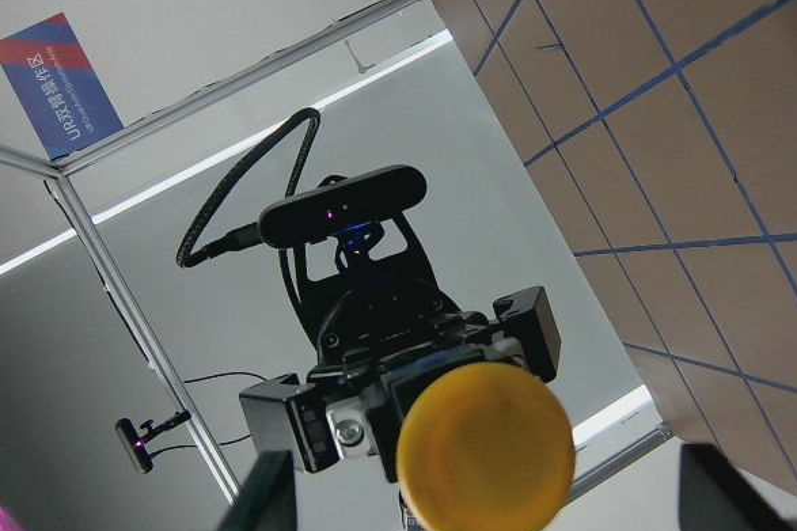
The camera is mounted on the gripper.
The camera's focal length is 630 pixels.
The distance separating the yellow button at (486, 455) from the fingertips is 3 mm.
